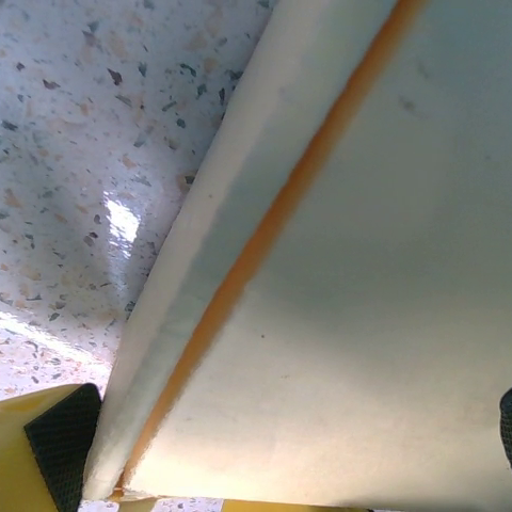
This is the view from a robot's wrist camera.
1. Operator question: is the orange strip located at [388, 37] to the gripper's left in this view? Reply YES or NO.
NO.
